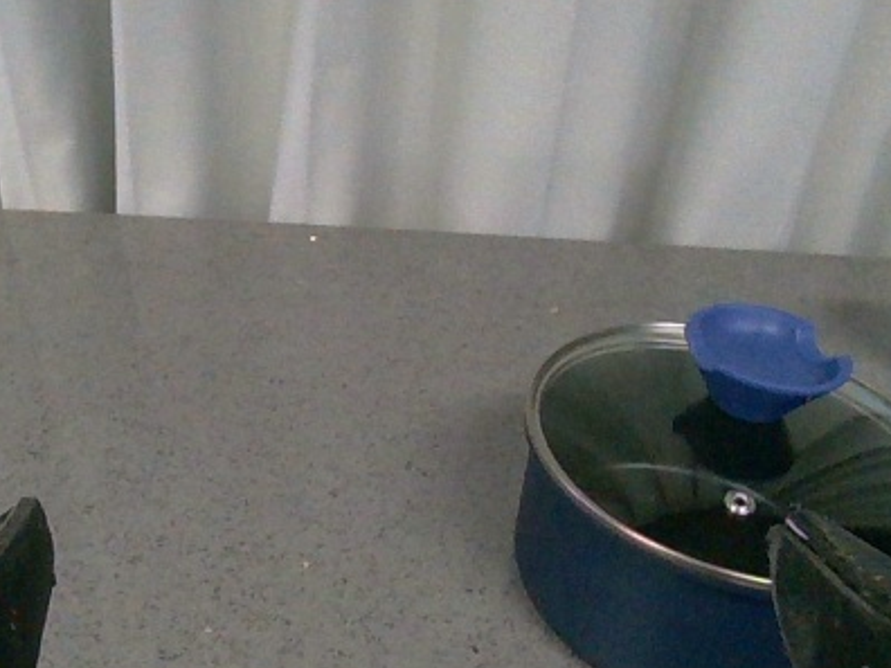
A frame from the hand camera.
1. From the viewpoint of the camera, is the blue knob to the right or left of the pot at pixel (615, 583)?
right
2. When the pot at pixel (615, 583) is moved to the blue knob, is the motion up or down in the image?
up
